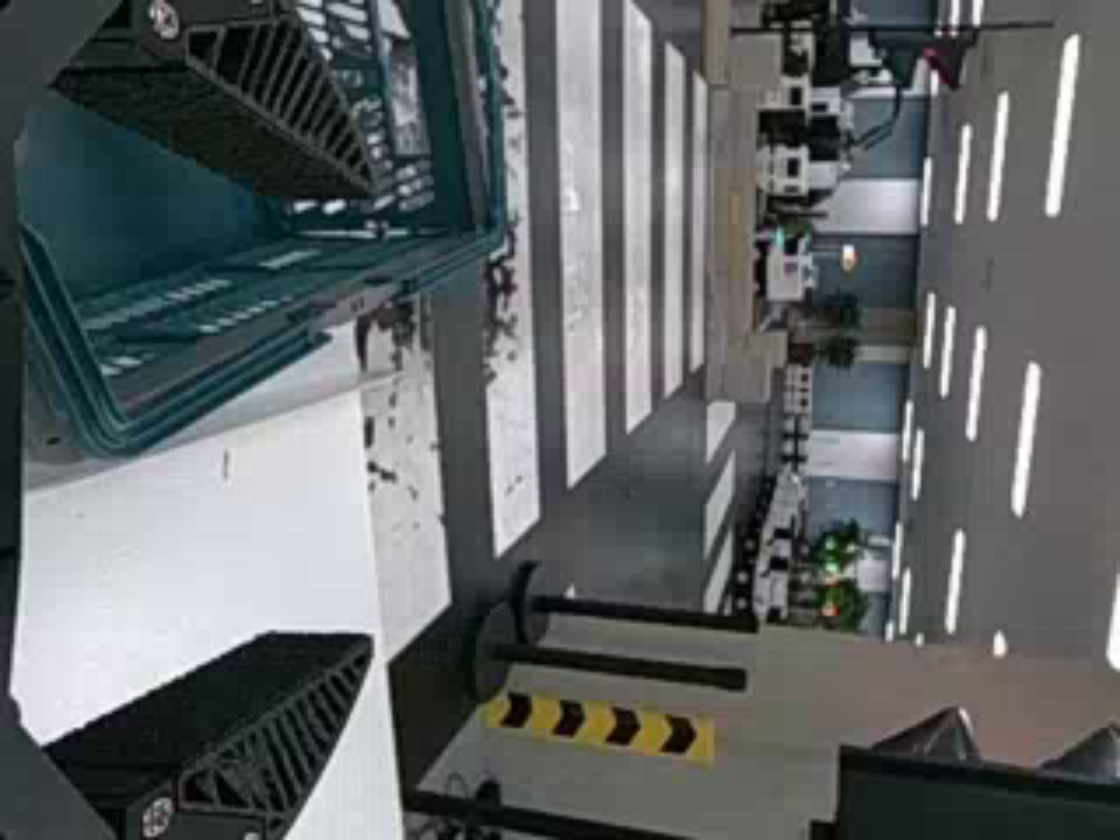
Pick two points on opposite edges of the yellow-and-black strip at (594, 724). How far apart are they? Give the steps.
True size: about 78.0 cm
Edges: (488, 709), (713, 741)
Size in pixels = sqrt((713 - 488)^2 + (741 - 709)^2) = 227 px
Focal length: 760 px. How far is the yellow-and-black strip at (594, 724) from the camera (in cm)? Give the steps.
Distance from the camera = focal length * true size / size in pixels = 760 * 78.0 / 227 = 261.1 cm
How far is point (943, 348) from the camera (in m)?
10.707
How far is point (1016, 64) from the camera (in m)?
7.268
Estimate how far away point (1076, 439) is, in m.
4.926
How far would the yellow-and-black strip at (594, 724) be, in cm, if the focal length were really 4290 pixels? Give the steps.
Distance from the camera = focal length * true size / size in pixels = 4290 * 78.0 / 227 = 1474.1 cm
